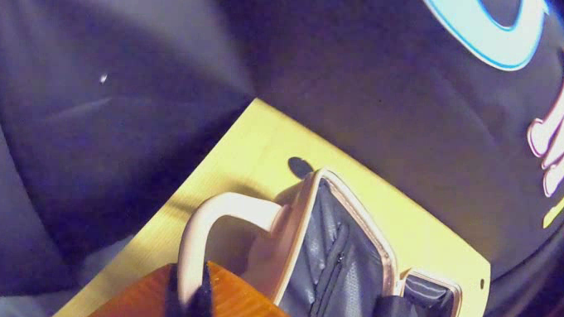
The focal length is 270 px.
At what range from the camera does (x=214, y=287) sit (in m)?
0.110

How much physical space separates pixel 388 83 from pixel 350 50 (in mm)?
87

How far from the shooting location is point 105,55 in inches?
11.79

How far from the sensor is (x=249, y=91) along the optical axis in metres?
0.500

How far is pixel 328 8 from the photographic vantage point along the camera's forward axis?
12.21 inches

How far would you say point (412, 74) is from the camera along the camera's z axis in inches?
14.03

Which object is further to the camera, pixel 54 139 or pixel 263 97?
pixel 263 97

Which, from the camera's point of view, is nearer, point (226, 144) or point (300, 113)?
point (226, 144)

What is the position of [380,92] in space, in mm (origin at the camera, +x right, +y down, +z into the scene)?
(176, -120, 421)

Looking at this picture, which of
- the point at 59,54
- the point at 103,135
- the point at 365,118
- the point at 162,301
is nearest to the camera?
the point at 162,301

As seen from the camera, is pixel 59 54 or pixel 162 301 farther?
pixel 59 54

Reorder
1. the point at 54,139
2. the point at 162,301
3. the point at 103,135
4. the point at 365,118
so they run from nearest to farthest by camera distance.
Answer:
the point at 162,301 → the point at 54,139 → the point at 103,135 → the point at 365,118

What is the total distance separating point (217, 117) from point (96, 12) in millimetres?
323

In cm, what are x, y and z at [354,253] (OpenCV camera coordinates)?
(9.7, 12.8, 29.8)

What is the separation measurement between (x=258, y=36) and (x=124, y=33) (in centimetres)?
21.7

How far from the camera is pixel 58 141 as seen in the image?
1.026ft

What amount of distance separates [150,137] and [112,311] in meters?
0.430

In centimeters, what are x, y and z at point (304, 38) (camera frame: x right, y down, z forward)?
(4.8, -20.9, 38.2)

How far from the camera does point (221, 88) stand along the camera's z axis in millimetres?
471

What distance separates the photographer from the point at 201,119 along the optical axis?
50.1 centimetres

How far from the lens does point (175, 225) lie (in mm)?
248

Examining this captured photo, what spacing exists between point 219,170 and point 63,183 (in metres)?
0.293

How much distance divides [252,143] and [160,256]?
0.253 metres
